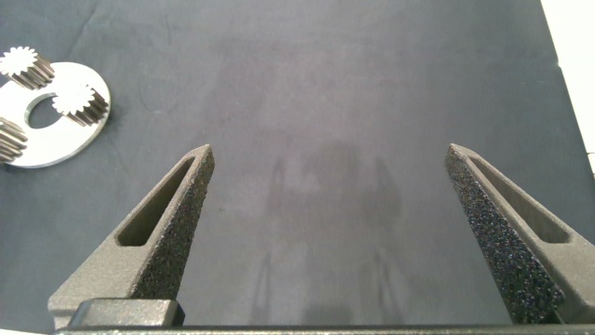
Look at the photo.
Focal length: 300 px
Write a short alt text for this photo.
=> An open gripper above a dark surface, with a ring-shaped plate carrying small gears at the left edge.
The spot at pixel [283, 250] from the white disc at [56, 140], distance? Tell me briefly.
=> I'd say 27.8 cm.
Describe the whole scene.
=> Two dark, speckled gripper jaws reach in from the bottom corners over a dark grey surface. At the left edge is a pale ring-shaped plate with small toothed gears on it, partly cut off by the frame. A white object or surface shows along the right edge.
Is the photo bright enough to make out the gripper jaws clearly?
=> Yes, the lighting is bright enough to see both jaws clearly.
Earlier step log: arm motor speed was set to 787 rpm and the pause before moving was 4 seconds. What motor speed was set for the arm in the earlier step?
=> The arm motor speed was set to 787 rpm.
